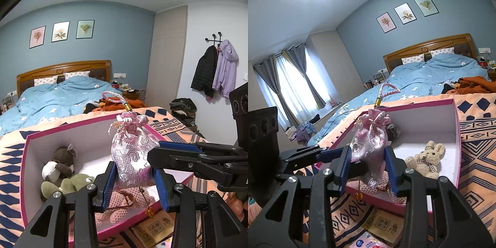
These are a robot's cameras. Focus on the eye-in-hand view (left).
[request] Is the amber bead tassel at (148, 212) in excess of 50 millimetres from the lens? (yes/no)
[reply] yes
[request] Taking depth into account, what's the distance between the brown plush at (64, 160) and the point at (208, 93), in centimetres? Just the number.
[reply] 149.2
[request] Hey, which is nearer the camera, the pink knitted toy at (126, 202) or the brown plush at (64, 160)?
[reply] pink knitted toy
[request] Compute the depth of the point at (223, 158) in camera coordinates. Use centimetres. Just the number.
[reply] 6.5
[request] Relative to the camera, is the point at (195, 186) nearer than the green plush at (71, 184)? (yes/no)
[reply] no
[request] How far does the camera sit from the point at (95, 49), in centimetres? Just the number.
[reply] 169.3
